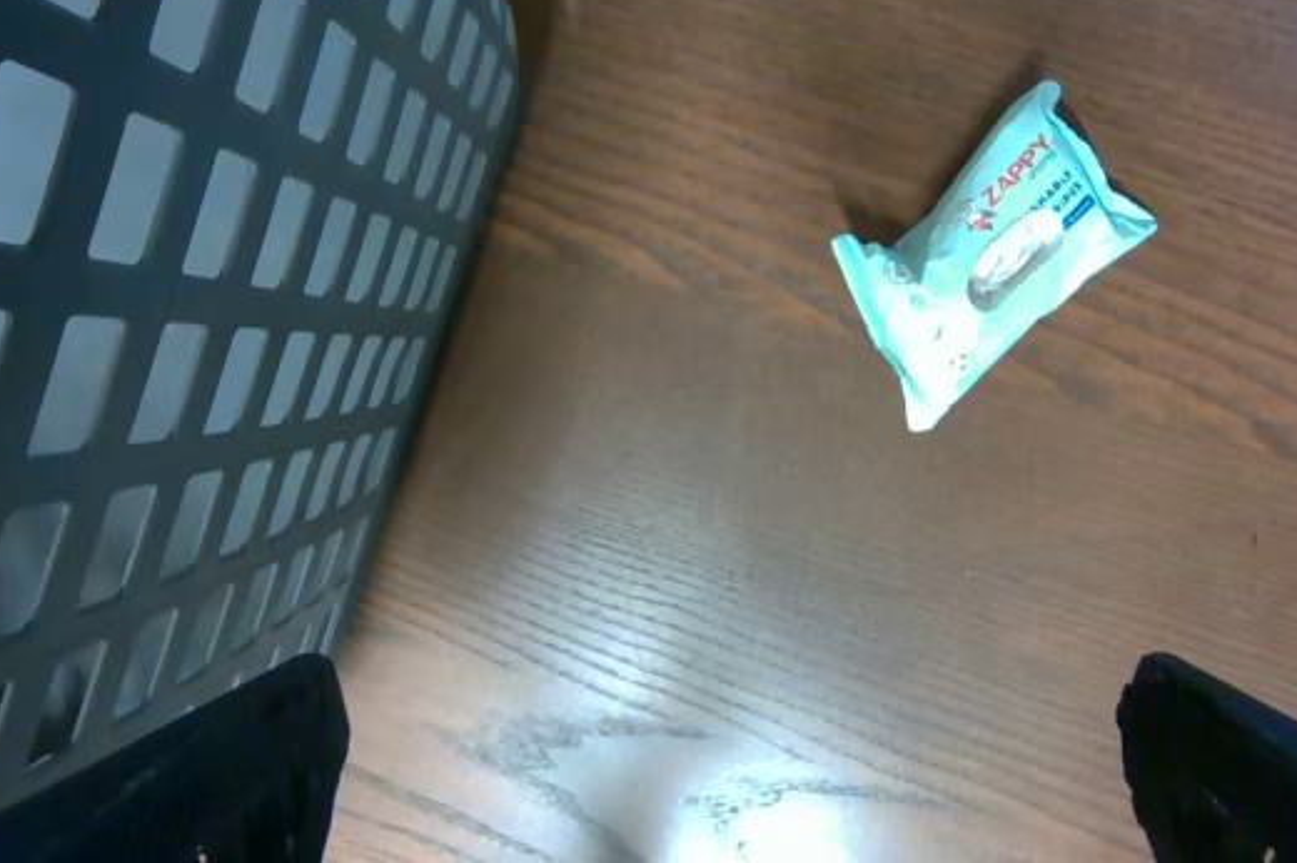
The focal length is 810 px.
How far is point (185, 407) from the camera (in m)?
0.180
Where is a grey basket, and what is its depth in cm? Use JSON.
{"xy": [215, 130], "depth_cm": 15.8}
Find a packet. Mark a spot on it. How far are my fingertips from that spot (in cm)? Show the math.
Where the fingertips would meet: pixel (718, 703), depth ≈ 9.5 cm
Packet: pixel (1036, 223), depth ≈ 29.6 cm
Forward = object depth − fingertip depth = 29.6 − 9.5 = 20.1 cm
Right of the fingertips ≈ 11.4 cm
Down from the fingertips ≈ -10.5 cm
Distance = √(forward² + right² + down²) = √(20.1² + 11.4² + (-10.5)²) = 25.4 cm
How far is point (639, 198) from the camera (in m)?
0.346
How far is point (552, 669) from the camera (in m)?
0.356
